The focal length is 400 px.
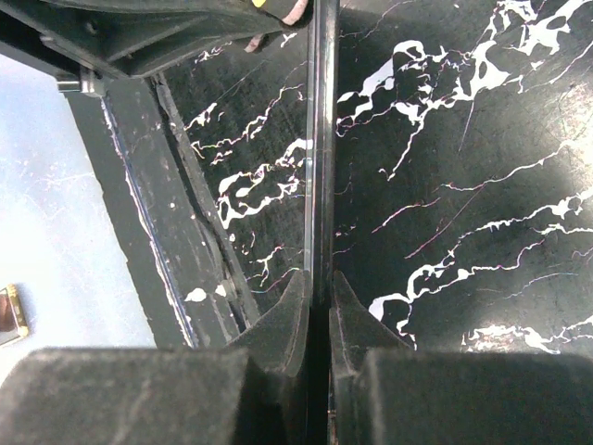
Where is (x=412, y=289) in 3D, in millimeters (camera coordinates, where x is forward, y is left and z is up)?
(272, -81, -46)

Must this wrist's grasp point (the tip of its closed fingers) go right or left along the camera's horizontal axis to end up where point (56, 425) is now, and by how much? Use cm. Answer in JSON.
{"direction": "left", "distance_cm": 2.1}

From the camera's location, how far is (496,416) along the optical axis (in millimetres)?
30

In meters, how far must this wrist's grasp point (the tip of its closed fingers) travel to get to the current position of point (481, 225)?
0.148

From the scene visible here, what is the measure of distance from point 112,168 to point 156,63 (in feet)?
0.925

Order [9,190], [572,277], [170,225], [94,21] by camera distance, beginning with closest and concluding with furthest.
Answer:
1. [94,21]
2. [572,277]
3. [170,225]
4. [9,190]

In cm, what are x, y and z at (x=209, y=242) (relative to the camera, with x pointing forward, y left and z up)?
(37.9, 8.0, -1.9)

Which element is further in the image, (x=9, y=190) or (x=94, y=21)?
(x=9, y=190)

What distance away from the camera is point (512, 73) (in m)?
0.225

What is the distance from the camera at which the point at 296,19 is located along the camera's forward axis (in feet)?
0.561

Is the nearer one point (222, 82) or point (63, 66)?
point (63, 66)

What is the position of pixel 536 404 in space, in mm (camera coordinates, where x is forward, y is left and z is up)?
(30, -19, -14)

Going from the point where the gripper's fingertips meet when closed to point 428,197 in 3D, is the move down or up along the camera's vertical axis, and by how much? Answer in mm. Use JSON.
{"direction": "up", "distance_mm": 35}

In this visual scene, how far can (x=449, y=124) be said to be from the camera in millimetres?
248

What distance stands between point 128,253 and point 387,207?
0.301 metres

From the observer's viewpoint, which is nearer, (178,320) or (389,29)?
(389,29)

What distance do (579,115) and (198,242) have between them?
0.314 metres

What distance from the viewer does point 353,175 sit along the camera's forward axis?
0.947 feet

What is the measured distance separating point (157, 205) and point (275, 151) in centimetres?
15.7

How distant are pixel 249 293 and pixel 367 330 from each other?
0.279 metres

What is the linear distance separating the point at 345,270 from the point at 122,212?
0.268m

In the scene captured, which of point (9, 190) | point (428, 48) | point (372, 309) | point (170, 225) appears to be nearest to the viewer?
point (428, 48)

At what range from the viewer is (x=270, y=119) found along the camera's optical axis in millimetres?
324

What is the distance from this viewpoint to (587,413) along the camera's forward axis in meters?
0.029

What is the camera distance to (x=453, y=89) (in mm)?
244

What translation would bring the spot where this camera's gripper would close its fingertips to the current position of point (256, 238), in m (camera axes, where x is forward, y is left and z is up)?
(0.197, 0.037, 0.005)

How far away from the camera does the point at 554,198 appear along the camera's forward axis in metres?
0.219
